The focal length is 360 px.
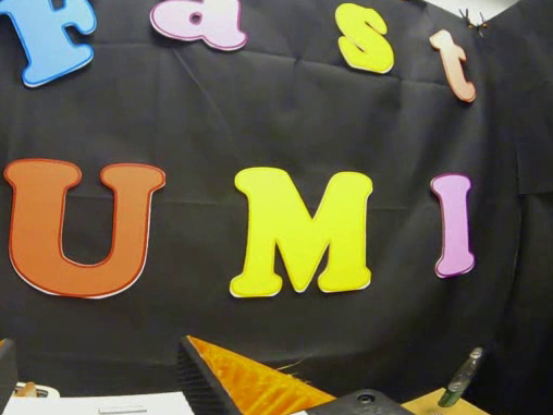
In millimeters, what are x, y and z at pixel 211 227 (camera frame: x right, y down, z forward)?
(-131, 45, 696)

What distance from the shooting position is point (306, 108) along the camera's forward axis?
797 mm

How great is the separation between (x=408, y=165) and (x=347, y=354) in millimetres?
537

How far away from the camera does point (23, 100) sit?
1.771ft

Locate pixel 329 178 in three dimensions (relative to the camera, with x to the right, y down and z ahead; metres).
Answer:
(0.127, -0.073, 0.807)

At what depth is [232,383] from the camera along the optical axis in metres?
0.110

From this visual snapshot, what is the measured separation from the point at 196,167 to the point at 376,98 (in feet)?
1.749

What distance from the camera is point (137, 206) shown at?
635 millimetres

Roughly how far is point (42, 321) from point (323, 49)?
97.6cm

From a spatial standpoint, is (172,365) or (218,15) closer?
(172,365)

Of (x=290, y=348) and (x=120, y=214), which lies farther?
(x=290, y=348)

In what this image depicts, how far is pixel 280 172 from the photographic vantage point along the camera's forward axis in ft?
2.506

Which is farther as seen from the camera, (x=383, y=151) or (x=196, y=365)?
(x=383, y=151)

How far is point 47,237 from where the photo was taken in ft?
1.809

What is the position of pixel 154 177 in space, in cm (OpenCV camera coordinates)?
(-24.0, -6.9, 65.1)

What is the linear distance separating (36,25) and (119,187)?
487 millimetres

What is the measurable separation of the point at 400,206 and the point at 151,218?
612mm

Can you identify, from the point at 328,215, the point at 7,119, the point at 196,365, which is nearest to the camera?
the point at 196,365

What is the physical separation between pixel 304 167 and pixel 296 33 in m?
0.391

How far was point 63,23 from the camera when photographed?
1.884 ft

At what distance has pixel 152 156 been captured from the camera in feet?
2.150

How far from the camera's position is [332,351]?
2.505 feet

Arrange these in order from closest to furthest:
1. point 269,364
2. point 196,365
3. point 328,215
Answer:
point 196,365, point 269,364, point 328,215
